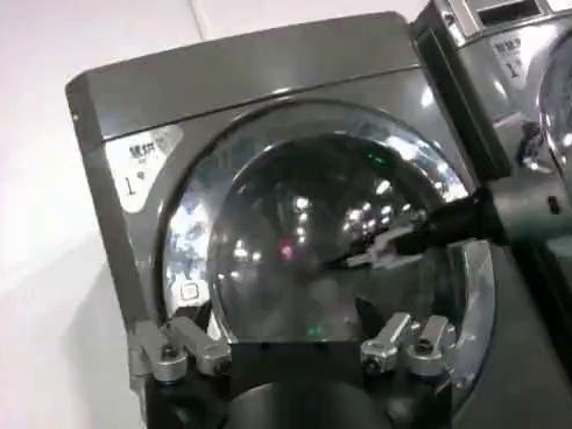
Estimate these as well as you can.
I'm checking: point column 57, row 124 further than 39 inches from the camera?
Yes
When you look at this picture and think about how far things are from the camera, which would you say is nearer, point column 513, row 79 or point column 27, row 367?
Point column 513, row 79
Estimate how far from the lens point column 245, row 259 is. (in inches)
Around 24.8 inches
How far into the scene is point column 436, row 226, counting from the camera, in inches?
Around 17.0 inches
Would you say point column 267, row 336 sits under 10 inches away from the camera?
No
